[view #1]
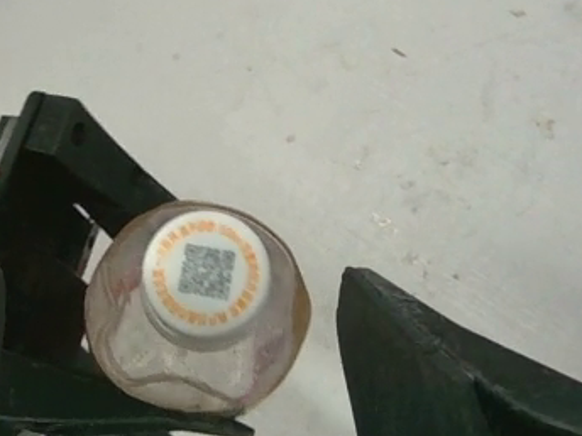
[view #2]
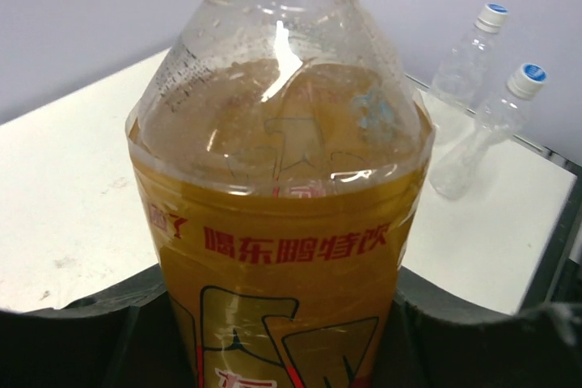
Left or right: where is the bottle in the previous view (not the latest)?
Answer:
left
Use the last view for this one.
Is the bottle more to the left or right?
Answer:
right
